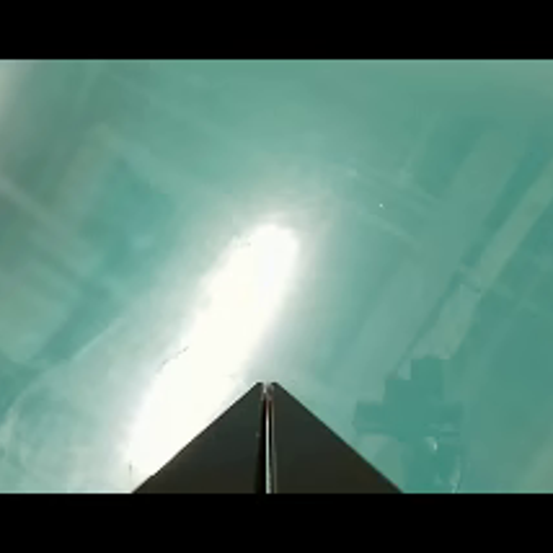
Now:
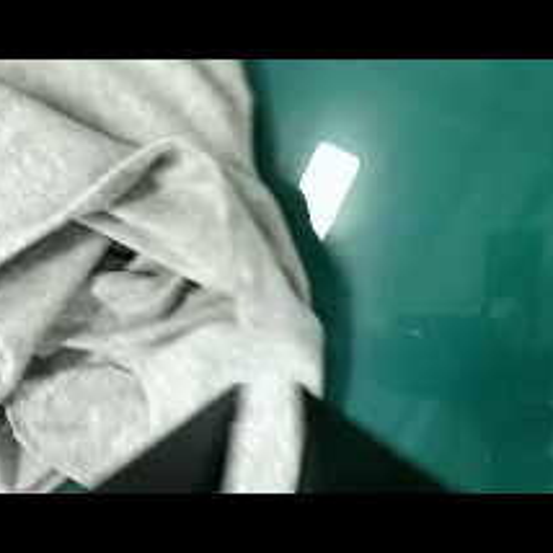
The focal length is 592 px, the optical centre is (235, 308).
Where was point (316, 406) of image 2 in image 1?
on the gripper
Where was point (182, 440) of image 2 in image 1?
on the gripper
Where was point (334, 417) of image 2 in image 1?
on the gripper
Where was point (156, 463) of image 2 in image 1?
on the gripper
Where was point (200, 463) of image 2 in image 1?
on the gripper
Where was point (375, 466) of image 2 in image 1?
on the gripper
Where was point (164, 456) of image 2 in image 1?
on the gripper
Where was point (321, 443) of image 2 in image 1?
on the gripper
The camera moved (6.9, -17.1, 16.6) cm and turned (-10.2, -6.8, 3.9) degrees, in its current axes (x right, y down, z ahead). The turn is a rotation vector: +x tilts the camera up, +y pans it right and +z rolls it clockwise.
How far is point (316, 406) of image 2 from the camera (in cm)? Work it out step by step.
In image 1: it moves with the camera, so can't triangulate
Depth by eye ≈ 14.4 cm
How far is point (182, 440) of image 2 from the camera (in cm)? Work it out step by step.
In image 1: it moves with the camera, so can't triangulate
Depth by eye ≈ 12.6 cm
